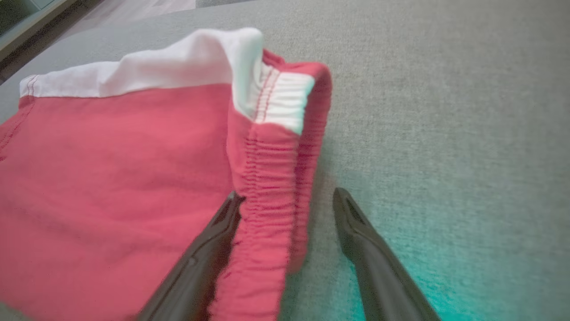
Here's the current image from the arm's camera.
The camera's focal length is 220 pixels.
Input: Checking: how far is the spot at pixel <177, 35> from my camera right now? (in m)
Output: 0.247
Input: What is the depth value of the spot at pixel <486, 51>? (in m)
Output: 0.130
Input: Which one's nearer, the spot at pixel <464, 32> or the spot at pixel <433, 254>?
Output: spot at pixel <433, 254>
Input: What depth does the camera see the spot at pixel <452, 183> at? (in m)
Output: 0.095
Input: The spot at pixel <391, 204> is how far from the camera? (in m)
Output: 0.096
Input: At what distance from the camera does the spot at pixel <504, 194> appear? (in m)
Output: 0.088
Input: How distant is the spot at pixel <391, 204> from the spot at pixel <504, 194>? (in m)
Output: 0.046
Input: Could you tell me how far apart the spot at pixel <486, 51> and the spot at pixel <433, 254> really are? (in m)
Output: 0.136
